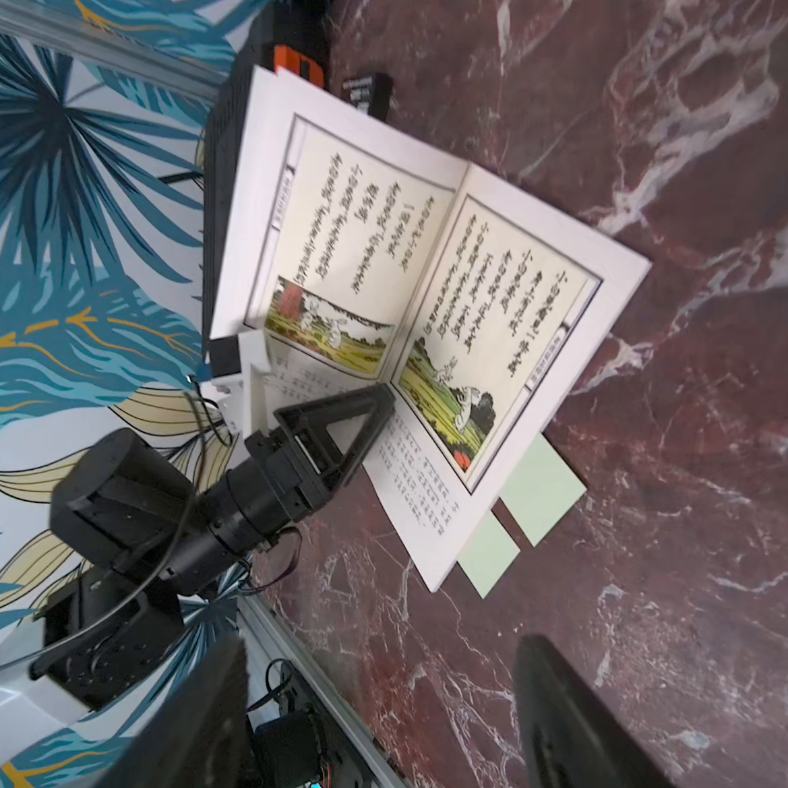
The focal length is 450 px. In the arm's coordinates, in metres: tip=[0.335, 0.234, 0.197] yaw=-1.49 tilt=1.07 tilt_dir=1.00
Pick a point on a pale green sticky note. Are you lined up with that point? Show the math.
Pale green sticky note: pixel (544, 490)
Spot straight below the gripper: (729, 547)
Gap right in the picture ~ -0.092 m
Gap up in the picture ~ 0.016 m
Picture right, in the arm's axes = (cos(yaw), sin(yaw)) = (cos(-1.49), sin(-1.49)) = (0.081, -0.997)
Picture up, in the arm's axes = (-sin(yaw), cos(yaw)) = (0.997, 0.081)
Move = gap right * picture right + gap up * picture up = -0.092 * (0.081, -0.997) + 0.016 * (0.997, 0.081) = (0.009, 0.093) m
Goal = tip + move = (0.335, 0.234) + (0.009, 0.093) = (0.344, 0.327) m
Length of the move = sqrt(0.009**2 + 0.093**2) = 0.093 m
Lined up (within 0.02 m)? 0.093 >= 0.02, so no
